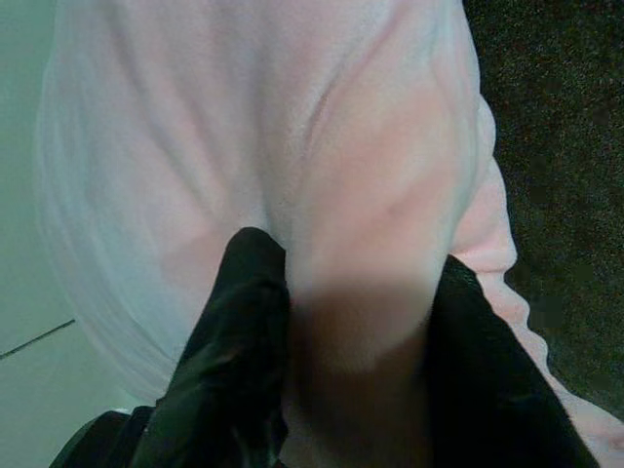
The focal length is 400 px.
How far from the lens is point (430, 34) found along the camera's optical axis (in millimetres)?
73

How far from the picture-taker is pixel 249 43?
77mm

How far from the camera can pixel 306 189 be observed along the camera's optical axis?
6.9 cm

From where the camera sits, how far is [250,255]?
0.070 m

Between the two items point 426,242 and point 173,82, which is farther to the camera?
point 173,82

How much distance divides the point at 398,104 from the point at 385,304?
0.033 metres

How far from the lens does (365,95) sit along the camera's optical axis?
66 millimetres

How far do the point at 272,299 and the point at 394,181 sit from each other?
0.027 m

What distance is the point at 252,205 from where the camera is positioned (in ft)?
0.312

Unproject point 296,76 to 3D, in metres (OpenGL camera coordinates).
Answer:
(-0.003, 0.027, -0.071)

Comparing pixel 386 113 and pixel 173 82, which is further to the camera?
pixel 173 82

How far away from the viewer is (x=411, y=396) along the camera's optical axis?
0.211 ft

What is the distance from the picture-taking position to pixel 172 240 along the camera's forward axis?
10.8 centimetres

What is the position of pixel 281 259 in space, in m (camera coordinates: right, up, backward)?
(-0.006, -0.005, -0.071)

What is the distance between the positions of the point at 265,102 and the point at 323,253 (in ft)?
0.109

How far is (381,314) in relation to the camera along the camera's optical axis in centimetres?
6.3

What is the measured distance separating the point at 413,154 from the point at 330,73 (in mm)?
20

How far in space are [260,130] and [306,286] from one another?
35 millimetres

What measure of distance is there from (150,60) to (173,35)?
0.010 meters

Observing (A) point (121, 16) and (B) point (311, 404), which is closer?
(B) point (311, 404)

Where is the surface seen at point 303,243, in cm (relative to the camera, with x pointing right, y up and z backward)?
(-0.2, -0.2, -6.8)
